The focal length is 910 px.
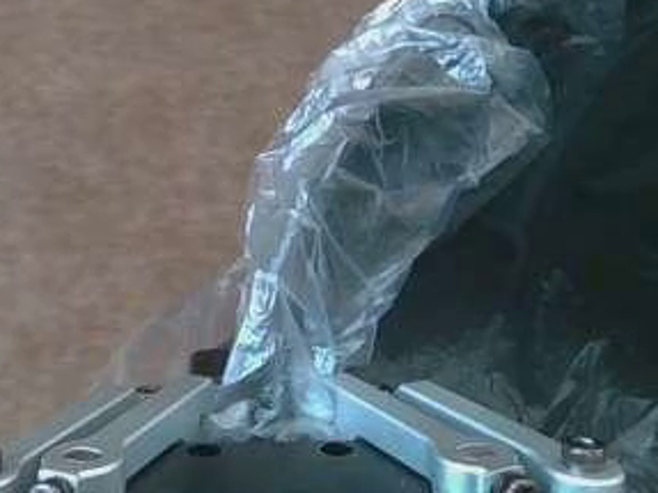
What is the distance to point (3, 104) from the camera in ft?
1.796

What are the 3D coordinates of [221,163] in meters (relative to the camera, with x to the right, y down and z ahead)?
(-0.069, -0.053, 0.574)

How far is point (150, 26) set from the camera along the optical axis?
2.005ft

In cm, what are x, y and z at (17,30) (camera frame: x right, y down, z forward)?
(-20.9, -14.4, 57.7)

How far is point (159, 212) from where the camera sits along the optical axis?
0.545m

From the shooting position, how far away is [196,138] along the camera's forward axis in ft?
1.896

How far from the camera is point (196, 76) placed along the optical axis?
0.601 meters

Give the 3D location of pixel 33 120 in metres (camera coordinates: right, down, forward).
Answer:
(-0.187, -0.079, 0.549)

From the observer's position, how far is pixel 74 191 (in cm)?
53.5

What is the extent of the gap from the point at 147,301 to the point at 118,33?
20.1cm

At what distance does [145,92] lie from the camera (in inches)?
22.97

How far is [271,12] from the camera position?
648mm

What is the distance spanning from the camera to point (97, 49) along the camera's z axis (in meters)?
0.589
